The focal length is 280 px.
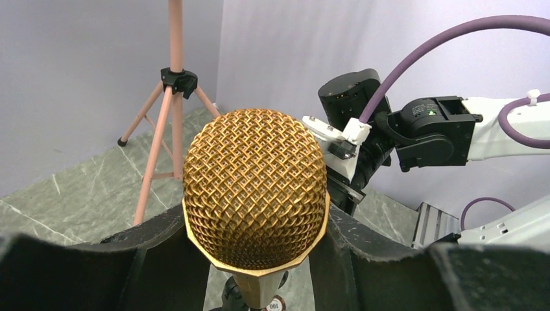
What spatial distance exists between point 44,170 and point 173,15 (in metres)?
0.43

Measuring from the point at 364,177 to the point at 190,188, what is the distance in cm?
26.6

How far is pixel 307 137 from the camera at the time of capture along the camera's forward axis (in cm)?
8.7

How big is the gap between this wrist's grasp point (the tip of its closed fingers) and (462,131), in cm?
23.9

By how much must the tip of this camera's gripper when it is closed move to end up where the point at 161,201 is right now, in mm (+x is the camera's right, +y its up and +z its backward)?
(-229, -75, -431)

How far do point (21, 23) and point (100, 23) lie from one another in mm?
124

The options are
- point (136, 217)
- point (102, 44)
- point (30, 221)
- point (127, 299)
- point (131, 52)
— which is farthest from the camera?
point (131, 52)

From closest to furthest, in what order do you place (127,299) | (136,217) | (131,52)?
(127,299) < (136,217) < (131,52)

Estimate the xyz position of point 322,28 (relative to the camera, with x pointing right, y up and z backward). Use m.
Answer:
(0.116, 0.311, -0.675)

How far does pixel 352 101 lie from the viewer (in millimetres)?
301

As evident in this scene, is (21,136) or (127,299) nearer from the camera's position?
(127,299)

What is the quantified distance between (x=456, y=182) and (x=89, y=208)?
2.678 ft

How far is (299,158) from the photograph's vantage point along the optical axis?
0.272 feet

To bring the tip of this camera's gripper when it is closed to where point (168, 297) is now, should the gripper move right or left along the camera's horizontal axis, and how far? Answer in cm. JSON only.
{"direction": "left", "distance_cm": 2.2}

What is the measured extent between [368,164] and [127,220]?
1.490ft

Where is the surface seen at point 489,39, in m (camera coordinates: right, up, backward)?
(0.409, 0.225, -0.526)

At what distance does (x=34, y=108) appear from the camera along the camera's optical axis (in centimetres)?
50.4

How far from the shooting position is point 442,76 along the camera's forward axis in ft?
1.94

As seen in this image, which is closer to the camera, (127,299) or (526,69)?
(127,299)

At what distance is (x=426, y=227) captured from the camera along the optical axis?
0.67 m

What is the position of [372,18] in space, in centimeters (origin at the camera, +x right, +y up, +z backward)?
(21.6, 30.5, -61.1)

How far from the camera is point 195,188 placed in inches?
3.17

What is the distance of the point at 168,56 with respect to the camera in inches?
27.80

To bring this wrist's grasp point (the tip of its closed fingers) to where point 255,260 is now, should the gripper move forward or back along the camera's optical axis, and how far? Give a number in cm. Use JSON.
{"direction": "back", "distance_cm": 6.7}

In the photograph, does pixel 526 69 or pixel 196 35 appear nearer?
pixel 526 69

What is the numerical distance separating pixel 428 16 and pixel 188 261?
659 mm

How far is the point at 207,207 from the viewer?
79 mm
